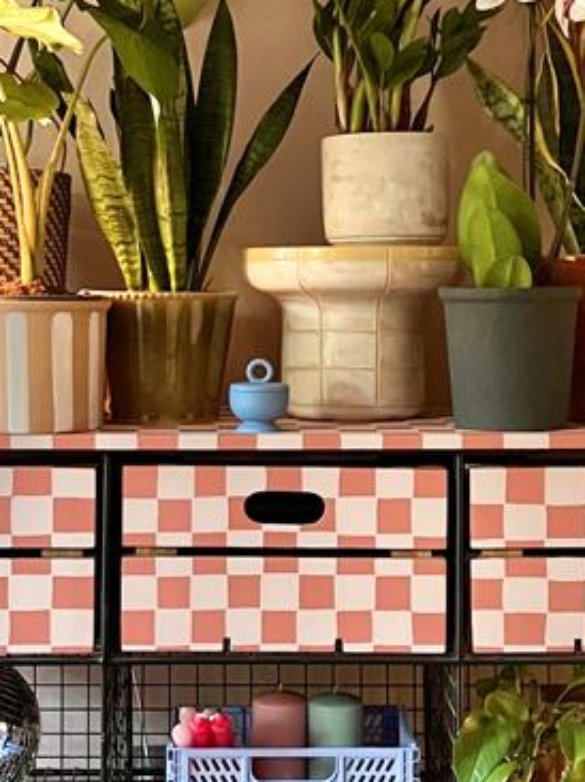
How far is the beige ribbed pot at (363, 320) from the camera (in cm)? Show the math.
Edges: (244, 270), (458, 270)
Actual size ≈ 26.3 cm
Size in the image = 458 - 244 = 214 px
Focal length ≈ 1610 px
Distance = focal length * actual size / size in the image = 1610 * 26.3 / 214 = 197.9 cm
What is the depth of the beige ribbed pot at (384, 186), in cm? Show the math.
Edges: (322, 186), (448, 186)
Actual size ≈ 15.7 cm
Size in the image = 448 - 322 = 126 px
Distance = focal length * actual size / size in the image = 1610 * 15.7 / 126 = 200.6 cm
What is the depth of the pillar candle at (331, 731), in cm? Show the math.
Edges: (331, 691), (331, 777)
Actual size ≈ 10.5 cm
Size in the image = 777 - 691 = 86 px
Distance = focal length * actual size / size in the image = 1610 * 10.5 / 86 = 196.6 cm
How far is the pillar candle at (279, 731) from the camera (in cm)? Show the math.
Edges: (279, 690), (279, 780)
Actual size ≈ 10.9 cm
Size in the image = 780 - 690 = 90 px
Distance = focal length * actual size / size in the image = 1610 * 10.9 / 90 = 195.0 cm
